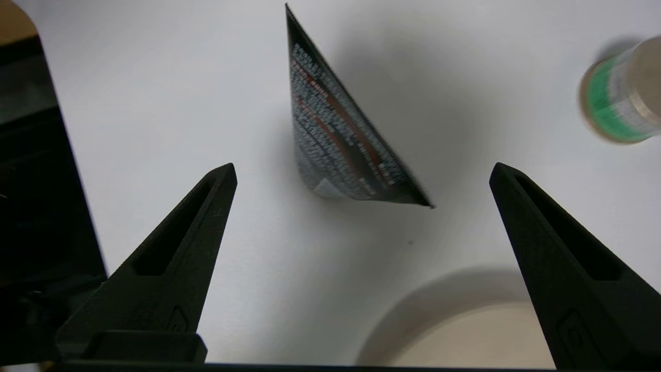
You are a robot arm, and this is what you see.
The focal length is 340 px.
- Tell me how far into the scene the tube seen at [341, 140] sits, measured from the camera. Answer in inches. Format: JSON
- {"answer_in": 5.1}
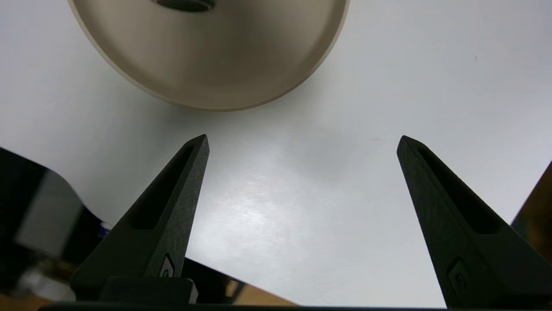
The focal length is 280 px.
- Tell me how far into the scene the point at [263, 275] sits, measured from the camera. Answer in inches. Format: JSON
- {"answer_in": 11.4}
